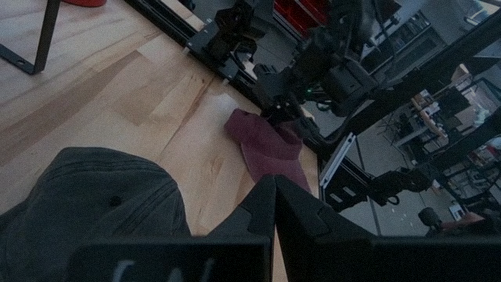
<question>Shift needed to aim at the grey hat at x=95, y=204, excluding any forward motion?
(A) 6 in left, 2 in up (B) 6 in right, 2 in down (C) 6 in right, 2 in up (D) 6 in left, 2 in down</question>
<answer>(D)</answer>
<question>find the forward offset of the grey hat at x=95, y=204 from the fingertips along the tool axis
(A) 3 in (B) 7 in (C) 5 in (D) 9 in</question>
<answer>(A)</answer>
